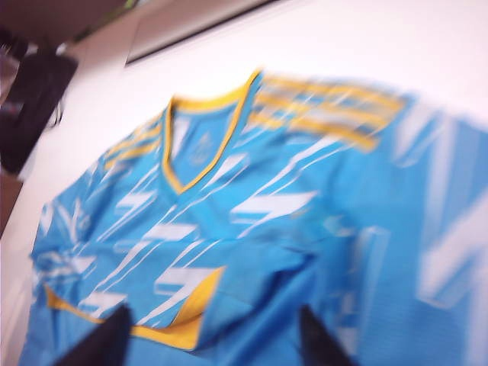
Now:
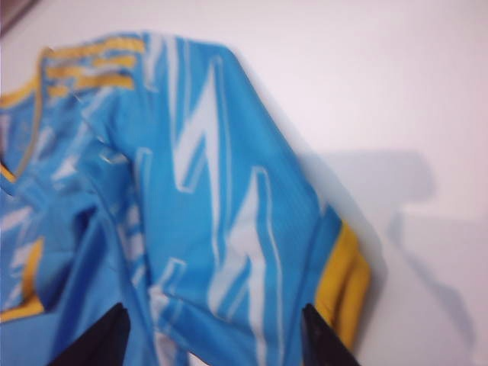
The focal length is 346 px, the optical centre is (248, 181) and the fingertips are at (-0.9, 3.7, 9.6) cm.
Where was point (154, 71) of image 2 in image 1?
[411, 141]
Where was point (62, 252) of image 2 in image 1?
[239, 301]
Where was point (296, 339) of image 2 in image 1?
out of view
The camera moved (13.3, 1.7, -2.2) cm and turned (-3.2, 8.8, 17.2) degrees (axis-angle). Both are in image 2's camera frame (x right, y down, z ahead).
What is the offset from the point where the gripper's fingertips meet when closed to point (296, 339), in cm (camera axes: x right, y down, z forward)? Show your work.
In image 1: out of view, so can't triangulate
Depth by eye ≈ 17.8 cm
Right of the camera = (x − centre x) × depth ÷ focal length = (296 − 248) × 17.8 ÷ 346 = 2.5 cm
Down from the camera = (y − centre y) × depth ÷ focal length = (339 − 181) × 17.8 ÷ 346 = 8.1 cm
Offset = (right, down, depth) − fingertips = (2.5, 8.1, 17.8) − (-0.9, 3.7, 9.6) = (3.4, 4.4, 8.2) cm
Would closing now pinch that exact spot? no
